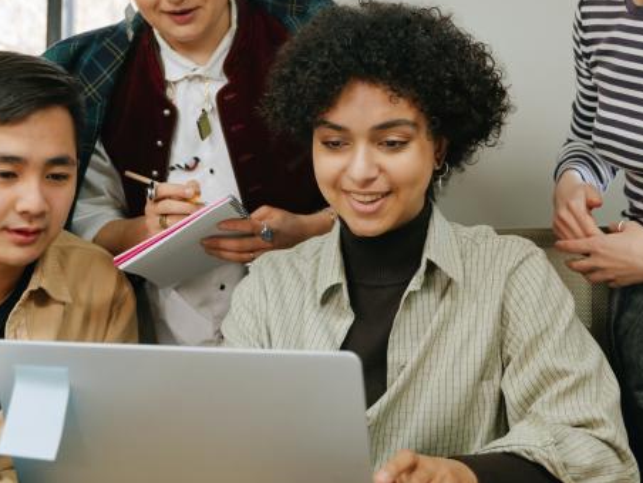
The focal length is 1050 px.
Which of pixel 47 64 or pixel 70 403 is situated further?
pixel 47 64

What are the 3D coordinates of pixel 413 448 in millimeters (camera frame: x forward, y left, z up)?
(1351, -116, -261)

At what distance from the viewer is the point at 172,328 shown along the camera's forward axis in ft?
6.13

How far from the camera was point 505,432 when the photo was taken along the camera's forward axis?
1385 mm

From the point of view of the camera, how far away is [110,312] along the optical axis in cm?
172

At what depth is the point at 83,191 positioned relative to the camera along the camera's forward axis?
6.33 feet

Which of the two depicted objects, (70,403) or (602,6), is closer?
(70,403)

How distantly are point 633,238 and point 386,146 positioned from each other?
0.40 metres

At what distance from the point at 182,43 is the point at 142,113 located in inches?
5.7

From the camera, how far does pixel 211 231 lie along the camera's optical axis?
1.61 meters

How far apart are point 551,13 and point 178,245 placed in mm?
981

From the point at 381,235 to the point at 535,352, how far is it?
273 mm

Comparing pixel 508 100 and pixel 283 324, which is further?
pixel 508 100

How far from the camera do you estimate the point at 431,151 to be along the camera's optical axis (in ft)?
4.92

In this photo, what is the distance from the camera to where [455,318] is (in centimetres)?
139

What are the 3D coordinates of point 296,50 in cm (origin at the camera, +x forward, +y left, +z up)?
(159, 4, 29)

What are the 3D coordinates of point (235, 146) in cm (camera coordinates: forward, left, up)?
(187, 15, 17)

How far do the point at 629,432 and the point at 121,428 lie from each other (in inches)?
40.2

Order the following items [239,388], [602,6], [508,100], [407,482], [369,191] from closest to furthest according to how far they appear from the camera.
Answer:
[239,388] → [407,482] → [369,191] → [602,6] → [508,100]

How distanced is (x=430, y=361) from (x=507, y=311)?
0.12 metres

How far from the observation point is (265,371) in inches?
31.5

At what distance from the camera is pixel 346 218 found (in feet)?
4.79

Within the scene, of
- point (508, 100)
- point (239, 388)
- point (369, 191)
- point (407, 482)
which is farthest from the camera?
point (508, 100)
